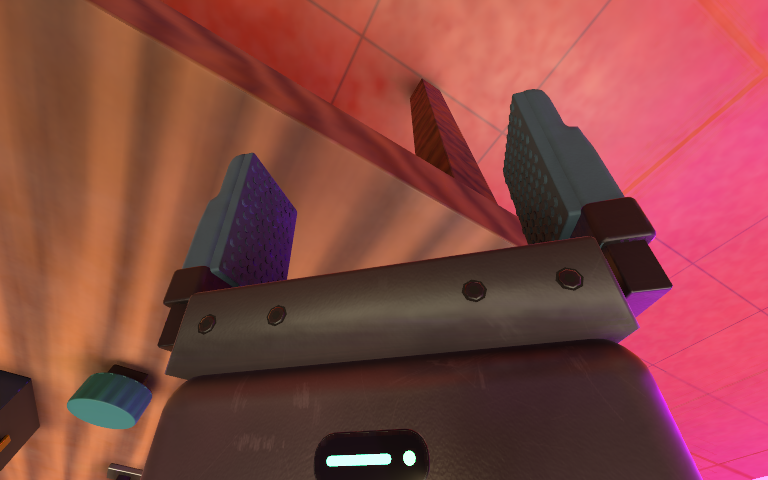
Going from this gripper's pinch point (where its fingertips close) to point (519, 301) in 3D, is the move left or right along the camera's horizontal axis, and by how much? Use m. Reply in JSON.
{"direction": "right", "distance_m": 0.025}

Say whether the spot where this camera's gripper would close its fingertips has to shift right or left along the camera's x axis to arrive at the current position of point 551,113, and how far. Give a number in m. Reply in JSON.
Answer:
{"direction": "right", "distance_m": 0.050}

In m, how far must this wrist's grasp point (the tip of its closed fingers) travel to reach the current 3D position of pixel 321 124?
0.075

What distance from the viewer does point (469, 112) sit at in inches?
34.56

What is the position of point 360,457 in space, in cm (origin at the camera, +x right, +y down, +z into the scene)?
(-0.4, 3.5, 5.0)

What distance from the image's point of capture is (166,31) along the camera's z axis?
16.2 centimetres

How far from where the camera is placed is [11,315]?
279mm

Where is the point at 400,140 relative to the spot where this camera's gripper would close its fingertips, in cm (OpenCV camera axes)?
(4.9, -26.6, 80.5)

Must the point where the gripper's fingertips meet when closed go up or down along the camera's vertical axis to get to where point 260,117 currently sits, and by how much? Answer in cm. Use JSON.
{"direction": "up", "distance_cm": 3.5}

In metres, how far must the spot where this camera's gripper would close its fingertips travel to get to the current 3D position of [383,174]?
0.057

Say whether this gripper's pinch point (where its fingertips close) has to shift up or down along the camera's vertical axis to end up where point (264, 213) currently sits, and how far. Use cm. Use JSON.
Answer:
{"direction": "down", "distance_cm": 2.1}

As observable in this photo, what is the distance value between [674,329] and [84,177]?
1.906 meters

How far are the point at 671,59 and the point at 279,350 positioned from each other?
1.137 m

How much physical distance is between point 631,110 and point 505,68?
0.376 meters

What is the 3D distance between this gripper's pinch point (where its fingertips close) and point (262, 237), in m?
0.056

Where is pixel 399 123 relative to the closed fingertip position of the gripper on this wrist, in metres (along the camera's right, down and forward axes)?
(0.044, -0.306, 0.776)

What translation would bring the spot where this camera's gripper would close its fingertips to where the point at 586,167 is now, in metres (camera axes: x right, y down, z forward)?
(0.051, 0.013, -0.047)

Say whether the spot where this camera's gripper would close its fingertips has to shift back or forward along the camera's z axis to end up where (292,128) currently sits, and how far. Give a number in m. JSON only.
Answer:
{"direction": "forward", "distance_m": 0.043}

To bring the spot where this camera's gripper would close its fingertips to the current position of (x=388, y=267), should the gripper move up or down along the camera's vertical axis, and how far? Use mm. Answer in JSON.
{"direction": "down", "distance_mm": 38}

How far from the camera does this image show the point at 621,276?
0.065 meters
